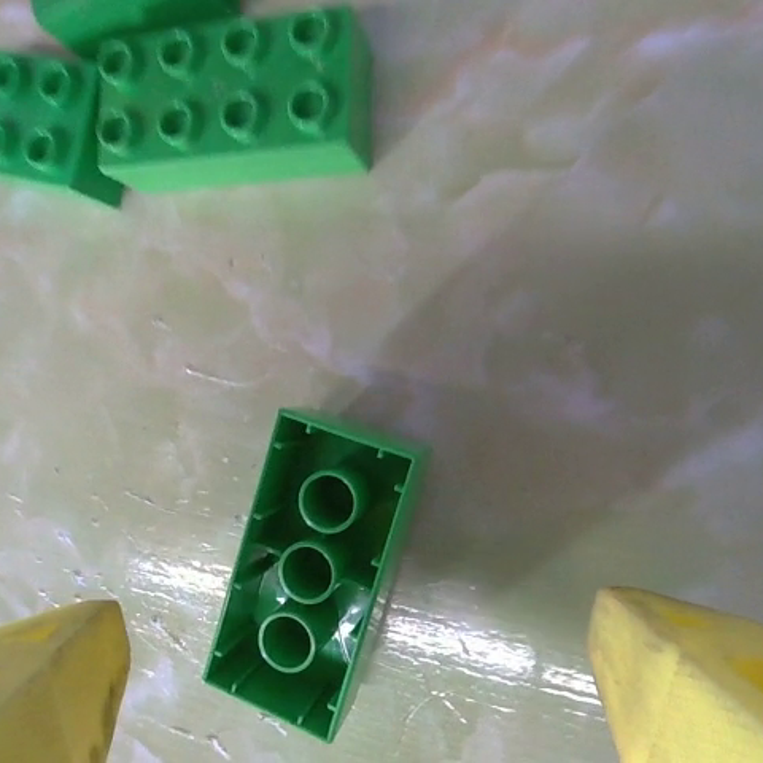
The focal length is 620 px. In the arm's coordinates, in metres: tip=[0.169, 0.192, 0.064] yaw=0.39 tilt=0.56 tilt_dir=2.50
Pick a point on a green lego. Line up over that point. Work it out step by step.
Green lego: pixel (318, 592)
Going straight down, the gripper lands at: (427, 545)
Gap right in the image ~ -0.020 m
Gap up in the image ~ -0.007 m
Image right, in the arm's axes = (cos(yaw), sin(yaw)) = (cos(0.39), sin(0.39)) = (0.925, 0.380)
Image up, in the arm's axes = (-sin(yaw), cos(yaw)) = (-0.380, 0.925)
Move = gap right * image right + gap up * image up = -0.020 * (0.925, 0.380) + (-0.007) * (-0.380, 0.925) = (-0.016, -0.014) m
New position = tip + move = (0.169, 0.192) + (-0.016, -0.014) = (0.153, 0.178) m
Length of the move = sqrt((-0.016)**2 + (-0.014)**2) = 0.021 m
Lined up before the move (within 0.02 m)? 0.021 >= 0.02, so no
